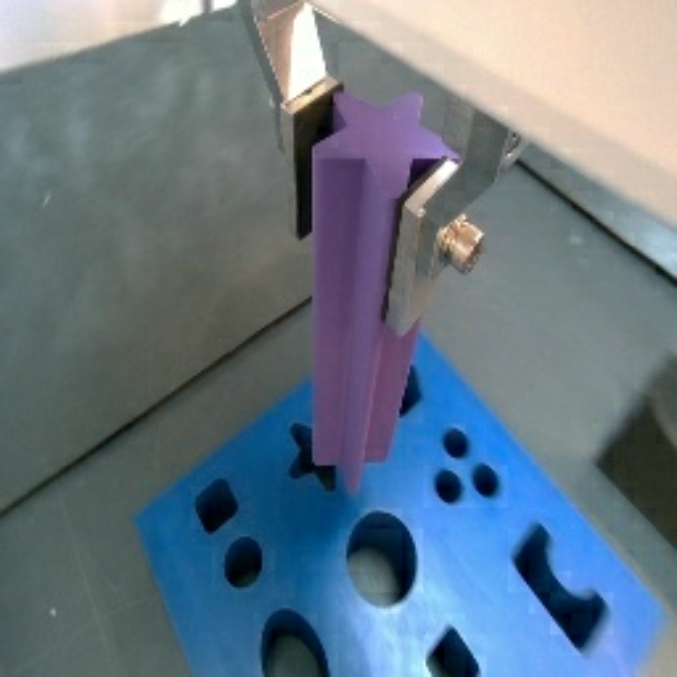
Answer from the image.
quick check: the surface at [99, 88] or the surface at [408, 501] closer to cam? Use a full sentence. Of the surface at [99, 88] and the surface at [408, 501], the one in front from the camera's view is the surface at [408, 501].
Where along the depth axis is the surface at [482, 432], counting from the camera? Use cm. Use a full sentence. The distance between the camera and the surface at [482, 432] comes out to 29.2cm.
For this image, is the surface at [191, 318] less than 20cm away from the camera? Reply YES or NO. NO.
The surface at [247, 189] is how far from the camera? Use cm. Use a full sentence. Along the camera's viewing axis, the surface at [247, 189] is 36.4cm out.
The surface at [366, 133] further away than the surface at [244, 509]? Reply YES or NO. NO.
